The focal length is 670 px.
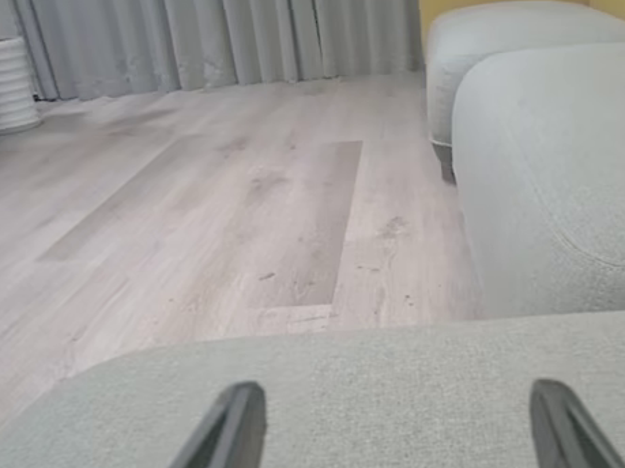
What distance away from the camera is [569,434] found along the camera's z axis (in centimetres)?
8.1

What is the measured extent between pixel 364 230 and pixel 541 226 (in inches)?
36.55

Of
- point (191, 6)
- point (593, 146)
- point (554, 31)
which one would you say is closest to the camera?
point (593, 146)

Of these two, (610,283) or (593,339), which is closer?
(593,339)

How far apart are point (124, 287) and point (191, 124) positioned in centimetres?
154.9

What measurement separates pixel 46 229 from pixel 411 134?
1201mm

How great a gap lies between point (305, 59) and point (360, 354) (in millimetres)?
3396

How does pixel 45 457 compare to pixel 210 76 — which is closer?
pixel 45 457

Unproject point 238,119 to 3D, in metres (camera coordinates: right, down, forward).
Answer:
(-0.287, -0.454, 2.880)

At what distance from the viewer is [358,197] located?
5.883 feet

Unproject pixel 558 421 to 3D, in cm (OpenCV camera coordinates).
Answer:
(3.3, 2.5, 8.4)

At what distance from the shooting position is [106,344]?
119.9cm

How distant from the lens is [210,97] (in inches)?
135.50

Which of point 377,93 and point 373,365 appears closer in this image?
point 373,365

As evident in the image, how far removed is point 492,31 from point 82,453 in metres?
1.777

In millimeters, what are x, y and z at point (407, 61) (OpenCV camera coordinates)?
(499, -874, 3589)

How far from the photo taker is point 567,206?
0.633 metres

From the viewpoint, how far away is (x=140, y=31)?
12.056ft

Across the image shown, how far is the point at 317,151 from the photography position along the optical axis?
2260 mm

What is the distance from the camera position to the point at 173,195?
6.563 ft

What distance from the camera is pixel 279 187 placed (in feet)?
6.445

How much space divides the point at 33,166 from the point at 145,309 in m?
1.419

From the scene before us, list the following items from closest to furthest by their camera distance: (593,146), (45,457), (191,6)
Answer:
(45,457) → (593,146) → (191,6)
